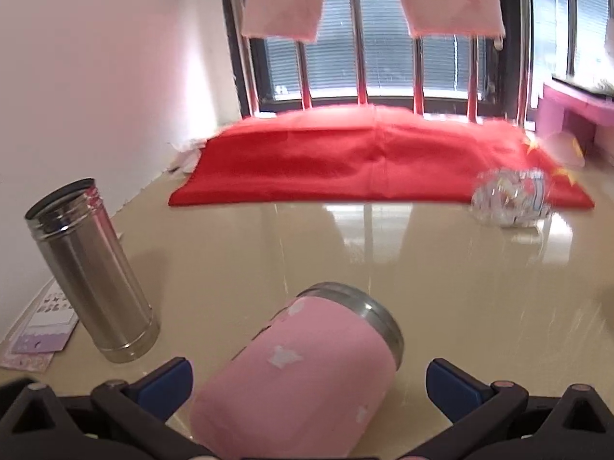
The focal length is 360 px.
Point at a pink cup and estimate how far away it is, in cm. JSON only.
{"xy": [298, 370], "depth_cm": 16.1}
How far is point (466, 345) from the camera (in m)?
0.255
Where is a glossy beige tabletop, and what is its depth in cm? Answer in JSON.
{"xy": [478, 281], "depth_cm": 31.1}
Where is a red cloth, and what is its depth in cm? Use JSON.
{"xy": [377, 160], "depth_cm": 53.2}
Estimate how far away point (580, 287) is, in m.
0.284
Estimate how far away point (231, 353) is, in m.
0.276
